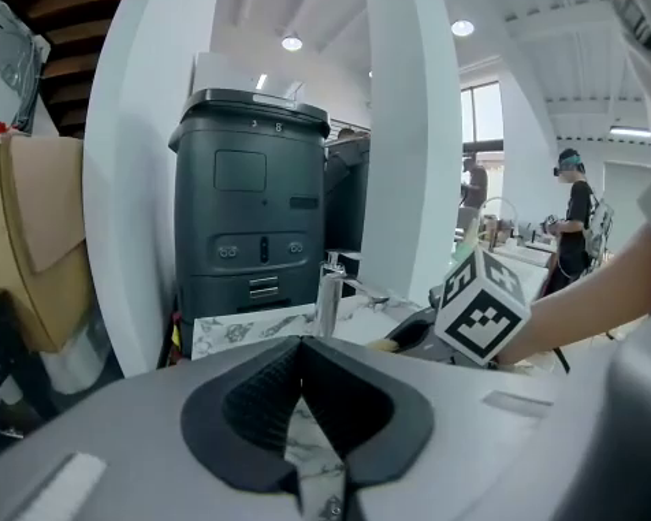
Question: Range to the point at (397,85)? Give it in centimetres. Tell me briefly.
Answer: Estimated at 48.9 cm.

Question: If you stretched a string from the dark bin at (250,208) straight to the point at (328,74), how long would it be? Give it in centimetres. Tell me briefly.
Answer: About 581.5 cm, straight-line.

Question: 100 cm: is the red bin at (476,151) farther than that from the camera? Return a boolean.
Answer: I can't answer that: there isn't a red bin in the photo.

